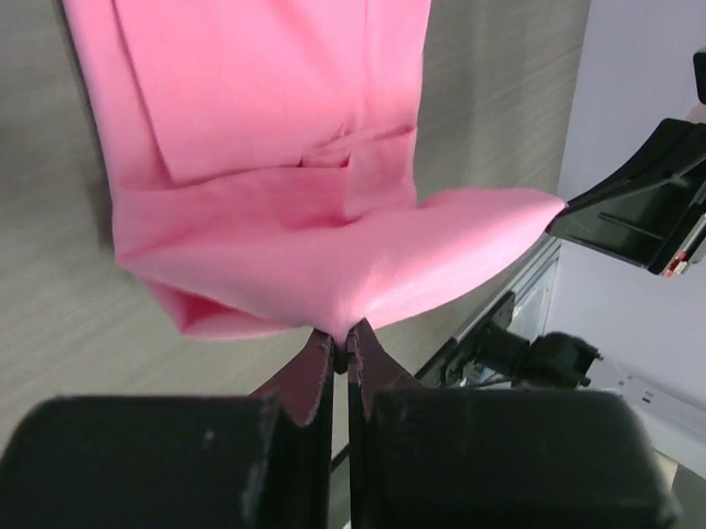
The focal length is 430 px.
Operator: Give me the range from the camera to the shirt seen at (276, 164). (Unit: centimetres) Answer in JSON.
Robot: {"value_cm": 25.8}
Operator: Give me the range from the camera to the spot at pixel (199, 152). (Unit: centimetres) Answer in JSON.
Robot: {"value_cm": 22.1}
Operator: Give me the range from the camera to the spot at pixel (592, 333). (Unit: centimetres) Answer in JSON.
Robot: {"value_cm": 84.9}
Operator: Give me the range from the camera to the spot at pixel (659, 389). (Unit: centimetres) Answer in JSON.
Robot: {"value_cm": 79.7}
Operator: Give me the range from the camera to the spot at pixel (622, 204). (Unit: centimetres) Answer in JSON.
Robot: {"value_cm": 29.9}
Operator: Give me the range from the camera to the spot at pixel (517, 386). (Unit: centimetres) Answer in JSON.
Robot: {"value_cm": 57.9}
